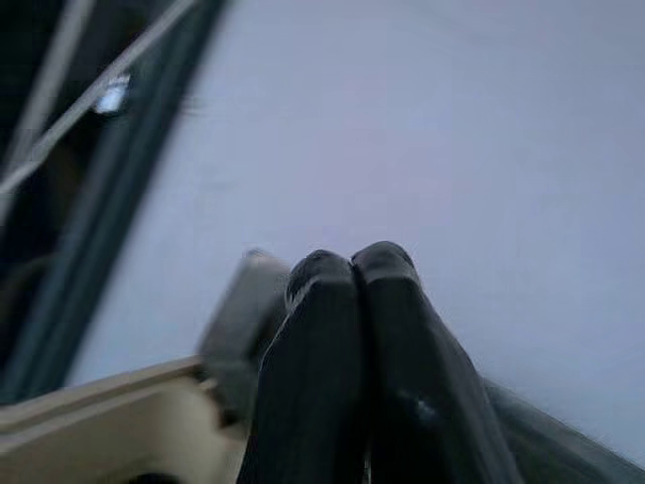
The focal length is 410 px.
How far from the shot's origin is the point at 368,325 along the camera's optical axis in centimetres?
7.0

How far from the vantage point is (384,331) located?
0.07 metres

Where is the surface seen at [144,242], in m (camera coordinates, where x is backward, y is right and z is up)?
(-0.819, -0.354, -0.020)

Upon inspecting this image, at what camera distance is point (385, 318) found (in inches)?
2.68

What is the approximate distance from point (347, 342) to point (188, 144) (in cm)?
74.3

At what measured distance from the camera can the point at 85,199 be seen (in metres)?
0.80

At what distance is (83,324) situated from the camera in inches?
32.82

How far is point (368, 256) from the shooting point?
0.301ft

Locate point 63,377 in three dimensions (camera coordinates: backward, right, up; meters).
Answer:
(-0.848, -0.536, -0.303)

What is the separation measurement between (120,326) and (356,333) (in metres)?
0.87

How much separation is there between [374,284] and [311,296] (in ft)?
0.04

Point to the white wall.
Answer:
[423, 121]

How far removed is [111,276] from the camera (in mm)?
842

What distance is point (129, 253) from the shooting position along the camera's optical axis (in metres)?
0.83
